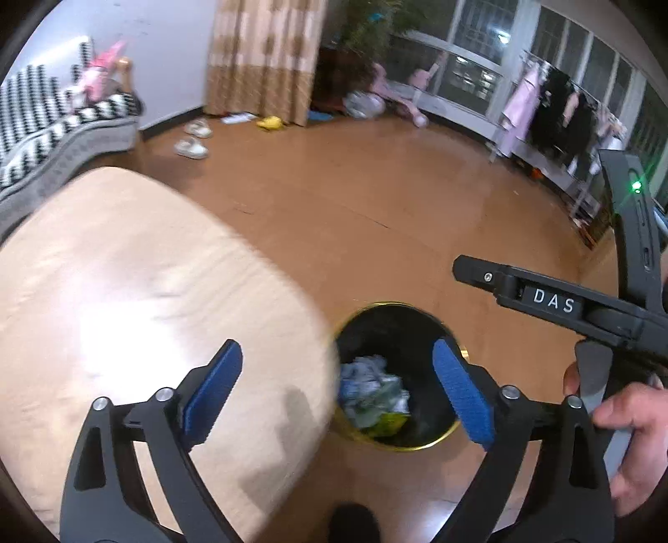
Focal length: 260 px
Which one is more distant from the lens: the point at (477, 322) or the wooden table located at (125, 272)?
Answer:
The point at (477, 322), it's more distant.
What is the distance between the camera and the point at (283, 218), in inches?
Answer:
Estimated at 35.3 in.
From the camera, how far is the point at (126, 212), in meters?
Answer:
The depth is 0.207 m.
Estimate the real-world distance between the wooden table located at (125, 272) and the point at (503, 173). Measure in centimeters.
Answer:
Around 253.6 cm, point to point.
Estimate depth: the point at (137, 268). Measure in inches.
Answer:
I'd say 6.6 in.
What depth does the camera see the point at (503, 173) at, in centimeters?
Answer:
Looks like 183.8 cm.
